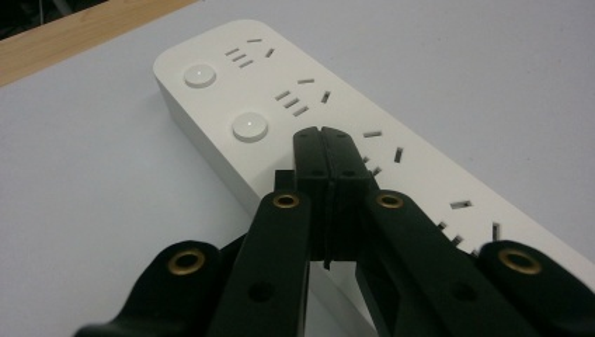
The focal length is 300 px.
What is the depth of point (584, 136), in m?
0.163
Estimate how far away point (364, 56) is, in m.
0.205
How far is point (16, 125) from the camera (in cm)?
17.4
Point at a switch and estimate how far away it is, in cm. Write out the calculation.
Location: (250, 127)
Endpoints: (232, 127), (267, 127)
Span in the image = 267 - 232 = 35 px
Physical span: about 1.4 cm
Depth = focal length * physical span / span in the image = 300 * 1.4 / 35 = 12.0 cm
